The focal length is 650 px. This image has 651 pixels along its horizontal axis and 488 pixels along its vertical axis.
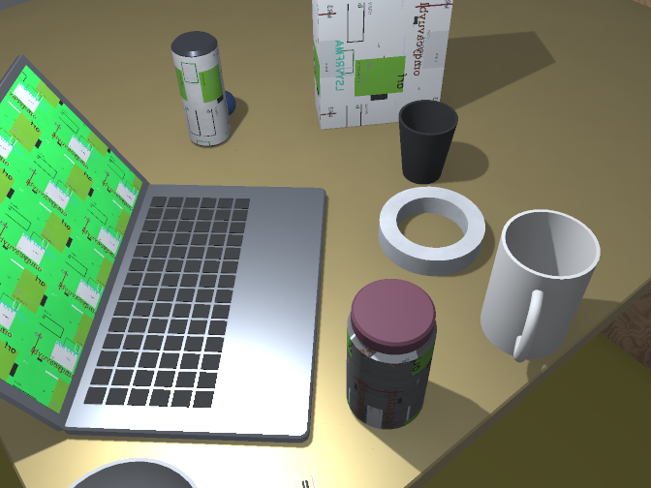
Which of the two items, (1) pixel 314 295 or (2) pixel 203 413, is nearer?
(2) pixel 203 413

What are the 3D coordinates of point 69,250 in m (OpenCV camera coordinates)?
(-0.242, 0.006, 0.618)

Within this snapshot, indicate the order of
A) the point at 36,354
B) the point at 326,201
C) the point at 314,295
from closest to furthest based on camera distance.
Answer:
1. the point at 36,354
2. the point at 314,295
3. the point at 326,201

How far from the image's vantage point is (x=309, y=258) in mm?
678

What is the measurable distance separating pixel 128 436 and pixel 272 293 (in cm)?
18.6

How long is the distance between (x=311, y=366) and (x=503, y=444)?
2.871 ft

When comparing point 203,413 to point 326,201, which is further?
point 326,201

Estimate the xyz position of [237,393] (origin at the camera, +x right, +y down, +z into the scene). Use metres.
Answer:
(-0.076, 0.130, 0.570)

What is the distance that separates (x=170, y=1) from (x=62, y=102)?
49.5cm

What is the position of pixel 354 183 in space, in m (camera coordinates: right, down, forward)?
(0.034, -0.072, 0.774)

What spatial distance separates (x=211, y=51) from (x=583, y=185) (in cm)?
45.6

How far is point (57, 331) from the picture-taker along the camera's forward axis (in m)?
0.575

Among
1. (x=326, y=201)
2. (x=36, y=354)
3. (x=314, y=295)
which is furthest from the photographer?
(x=326, y=201)

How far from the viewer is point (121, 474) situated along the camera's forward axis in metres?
0.497

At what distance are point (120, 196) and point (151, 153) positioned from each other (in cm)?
12.7

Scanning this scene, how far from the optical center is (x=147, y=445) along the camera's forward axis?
1.807 feet

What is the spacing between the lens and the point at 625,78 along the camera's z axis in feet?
3.009

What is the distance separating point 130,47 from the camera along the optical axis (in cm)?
99.4

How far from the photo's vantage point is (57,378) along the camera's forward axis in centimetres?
56.0

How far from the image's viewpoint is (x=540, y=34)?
39.52 inches

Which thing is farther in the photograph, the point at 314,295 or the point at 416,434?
the point at 314,295

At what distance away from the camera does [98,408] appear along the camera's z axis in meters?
0.563
